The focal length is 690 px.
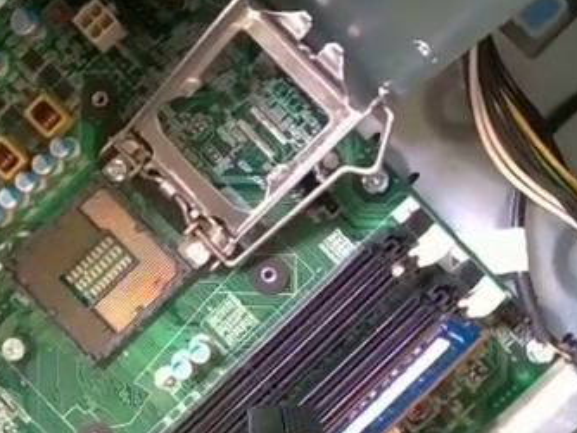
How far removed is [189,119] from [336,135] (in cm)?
5.0

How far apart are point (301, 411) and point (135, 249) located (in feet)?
0.26

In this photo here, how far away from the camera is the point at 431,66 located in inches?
5.86

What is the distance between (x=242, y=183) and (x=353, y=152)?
0.04 metres

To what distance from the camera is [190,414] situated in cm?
20.3

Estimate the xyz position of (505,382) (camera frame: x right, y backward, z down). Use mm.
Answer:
(66, -215, 51)

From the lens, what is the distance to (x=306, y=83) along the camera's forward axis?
0.618 feet

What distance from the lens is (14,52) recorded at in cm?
20.6

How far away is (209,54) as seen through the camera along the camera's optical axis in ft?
0.62

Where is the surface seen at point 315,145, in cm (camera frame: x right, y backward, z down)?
(0.7, -19.2, -2.0)

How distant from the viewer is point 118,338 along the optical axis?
8.04 inches

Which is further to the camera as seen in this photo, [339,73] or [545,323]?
[545,323]

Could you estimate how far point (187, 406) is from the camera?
209 mm

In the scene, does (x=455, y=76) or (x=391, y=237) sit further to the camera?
(x=455, y=76)

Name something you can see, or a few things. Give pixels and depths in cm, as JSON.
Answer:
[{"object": "motherboard", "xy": [0, 235], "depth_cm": 20.5}]

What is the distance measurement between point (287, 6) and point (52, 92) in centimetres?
7.6

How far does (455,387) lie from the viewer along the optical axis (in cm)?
21.4
